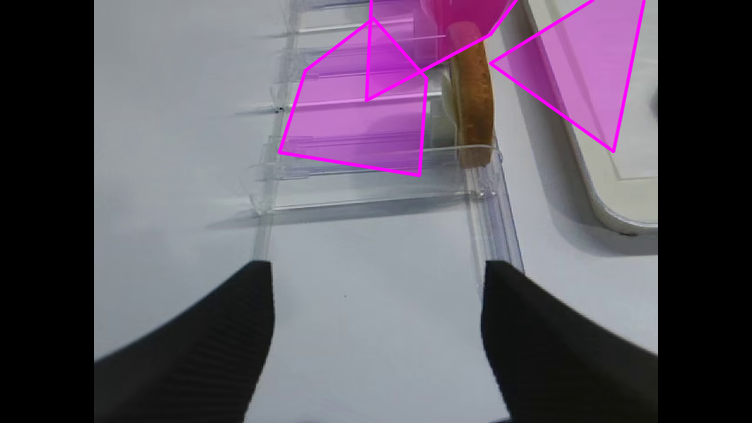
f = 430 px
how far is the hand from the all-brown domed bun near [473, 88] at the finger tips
17.2 centimetres

